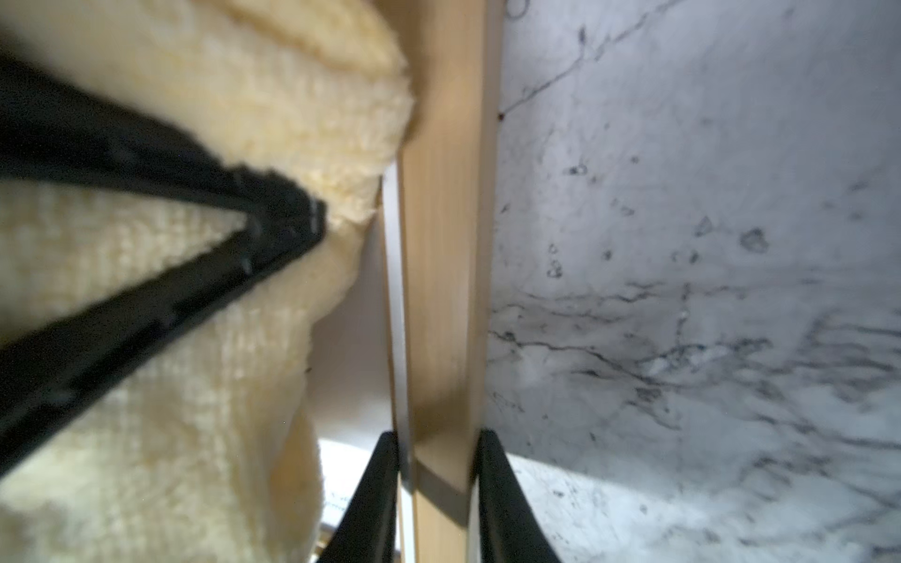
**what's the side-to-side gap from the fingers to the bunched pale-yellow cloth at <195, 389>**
Left 4.3 centimeters.

